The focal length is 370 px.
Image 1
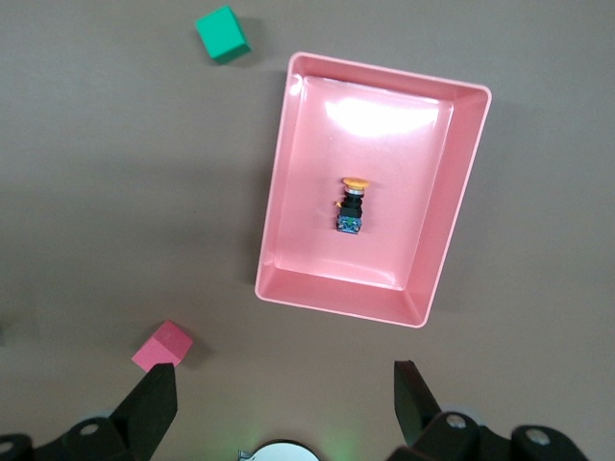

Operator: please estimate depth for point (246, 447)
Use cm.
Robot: roughly 71.2cm
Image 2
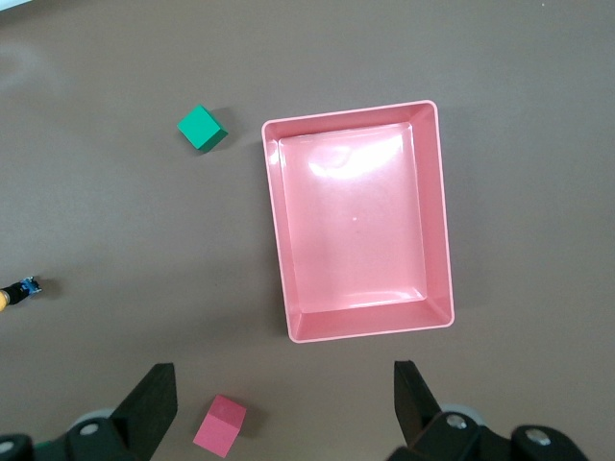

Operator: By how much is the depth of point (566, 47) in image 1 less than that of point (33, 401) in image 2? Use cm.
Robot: 18.4cm
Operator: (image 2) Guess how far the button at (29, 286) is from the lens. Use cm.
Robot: roughly 63.8cm
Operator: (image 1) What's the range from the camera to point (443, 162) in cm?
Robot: roughly 53.2cm
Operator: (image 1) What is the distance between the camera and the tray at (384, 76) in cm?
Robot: roughly 45.5cm
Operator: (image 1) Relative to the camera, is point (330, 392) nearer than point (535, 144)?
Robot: no
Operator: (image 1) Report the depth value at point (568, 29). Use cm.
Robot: roughly 49.1cm
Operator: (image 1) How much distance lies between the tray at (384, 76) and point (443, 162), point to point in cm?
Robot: roughly 15.6cm
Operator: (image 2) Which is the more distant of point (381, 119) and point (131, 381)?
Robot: point (131, 381)
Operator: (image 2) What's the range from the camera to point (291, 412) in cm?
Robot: roughly 66.6cm
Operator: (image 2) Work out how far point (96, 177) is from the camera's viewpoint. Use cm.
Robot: roughly 62.5cm
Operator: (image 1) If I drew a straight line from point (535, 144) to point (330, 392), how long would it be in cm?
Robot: roughly 52.4cm
